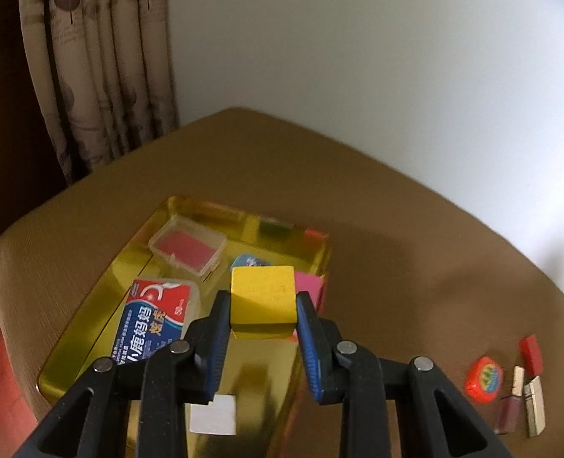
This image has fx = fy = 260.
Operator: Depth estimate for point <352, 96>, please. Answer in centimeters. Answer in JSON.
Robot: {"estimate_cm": 42.6}
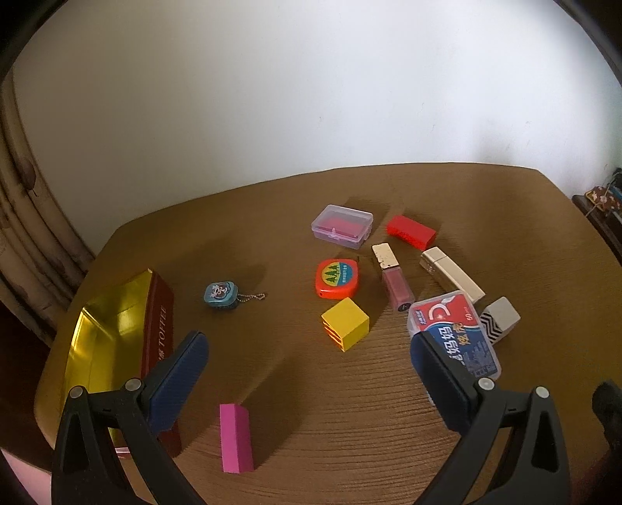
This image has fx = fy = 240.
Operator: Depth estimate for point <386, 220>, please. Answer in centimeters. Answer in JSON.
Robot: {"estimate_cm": 39.9}
